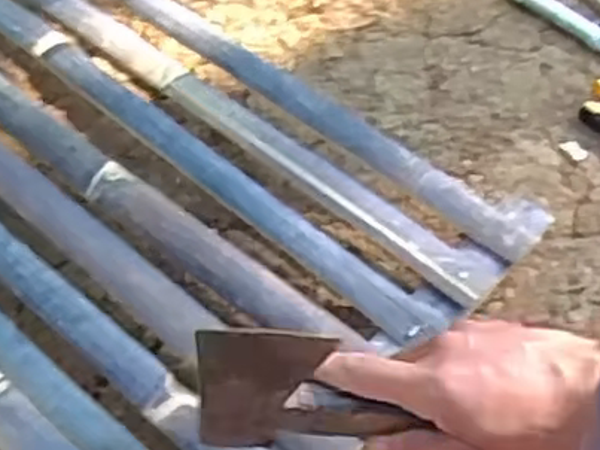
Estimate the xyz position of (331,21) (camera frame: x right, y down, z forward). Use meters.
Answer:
(0.027, -0.185, 0.855)

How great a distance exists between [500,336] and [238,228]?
10.23 inches

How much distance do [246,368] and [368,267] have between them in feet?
0.76

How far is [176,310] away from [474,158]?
0.28 m

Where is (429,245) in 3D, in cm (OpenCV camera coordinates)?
(8.9, 1.4, 67.8)

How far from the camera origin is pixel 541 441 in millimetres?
476

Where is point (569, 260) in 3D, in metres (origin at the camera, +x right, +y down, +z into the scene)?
(0.195, 0.026, 0.722)

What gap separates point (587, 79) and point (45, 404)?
0.53 metres

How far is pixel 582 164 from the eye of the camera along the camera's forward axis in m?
0.77

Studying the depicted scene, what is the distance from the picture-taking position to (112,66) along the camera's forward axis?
2.623 feet

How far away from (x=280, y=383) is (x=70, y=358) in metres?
0.22

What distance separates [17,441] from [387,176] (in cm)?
34.0

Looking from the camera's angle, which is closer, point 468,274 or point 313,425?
point 313,425

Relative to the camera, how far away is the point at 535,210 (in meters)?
0.71

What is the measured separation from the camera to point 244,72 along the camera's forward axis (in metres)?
0.77

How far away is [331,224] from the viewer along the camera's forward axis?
72.3cm

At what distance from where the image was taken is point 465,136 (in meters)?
0.78

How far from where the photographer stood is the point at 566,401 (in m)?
0.47

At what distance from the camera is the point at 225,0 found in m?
0.86
